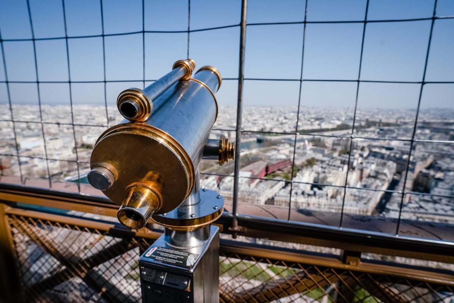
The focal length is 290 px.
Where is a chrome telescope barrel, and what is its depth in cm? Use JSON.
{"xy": [159, 147], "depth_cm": 45.9}
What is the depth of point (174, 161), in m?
0.47
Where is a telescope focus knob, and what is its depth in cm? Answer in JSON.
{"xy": [100, 178], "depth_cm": 44.5}
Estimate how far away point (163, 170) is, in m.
0.48
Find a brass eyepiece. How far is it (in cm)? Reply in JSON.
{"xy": [141, 201], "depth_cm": 44.3}
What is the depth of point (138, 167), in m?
0.48
